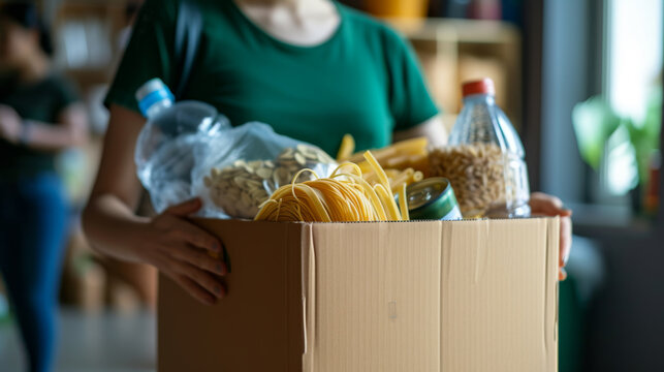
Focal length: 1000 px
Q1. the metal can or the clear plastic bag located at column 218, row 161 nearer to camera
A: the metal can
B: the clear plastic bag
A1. A

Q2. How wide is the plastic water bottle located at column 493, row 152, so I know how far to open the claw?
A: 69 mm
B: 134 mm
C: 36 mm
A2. A

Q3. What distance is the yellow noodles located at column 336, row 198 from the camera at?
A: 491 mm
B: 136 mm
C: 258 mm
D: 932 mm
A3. D

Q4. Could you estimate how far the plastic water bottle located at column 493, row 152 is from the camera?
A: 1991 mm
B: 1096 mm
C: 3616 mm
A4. B

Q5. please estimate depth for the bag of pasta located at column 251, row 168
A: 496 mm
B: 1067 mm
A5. B

